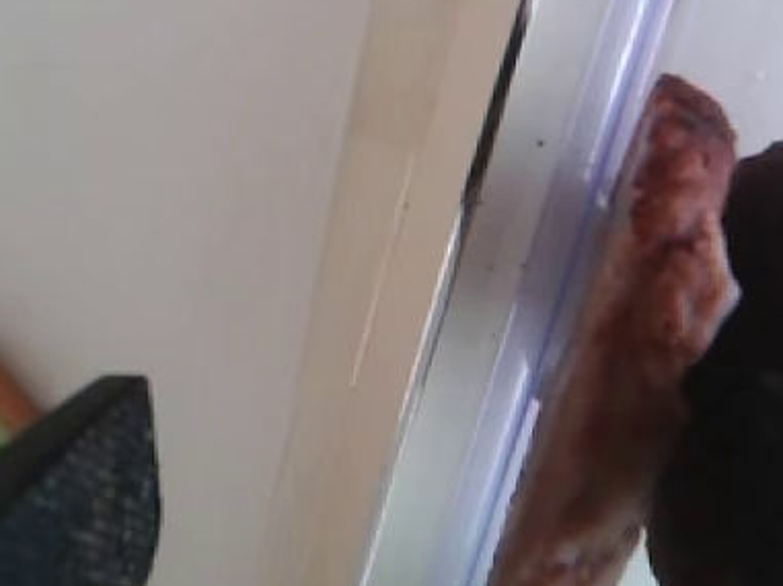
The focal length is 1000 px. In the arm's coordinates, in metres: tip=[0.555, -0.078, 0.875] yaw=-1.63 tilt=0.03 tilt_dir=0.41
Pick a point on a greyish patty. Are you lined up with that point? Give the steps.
Greyish patty: at (621, 369)
Going straight down, the gripper lands at: (451, 212)
Offset right in the image ~ 0.020 m
Offset up in the image ~ 0.009 m, ignoring height (the point only appears below the landing spot because of the viewpoint)
Image right, in the arm's axes = (cos(yaw), sin(yaw)) = (cos(-1.63), sin(-1.63)) = (-0.059, -0.998)
Image up, in the arm's axes = (-sin(yaw), cos(yaw)) = (0.998, -0.059)
Move = offset right * image right + offset up * image up = 0.020 * (-0.059, -0.998) + 0.009 * (0.998, -0.059) = (0.008, -0.020) m
New position = tip + move = (0.555, -0.078) + (0.008, -0.020) = (0.563, -0.098) m
Distance to move = sqrt(0.008**2 + (-0.020)**2) = 0.022 m
Lined up (within 0.02 m)? 0.022 >= 0.02, so no
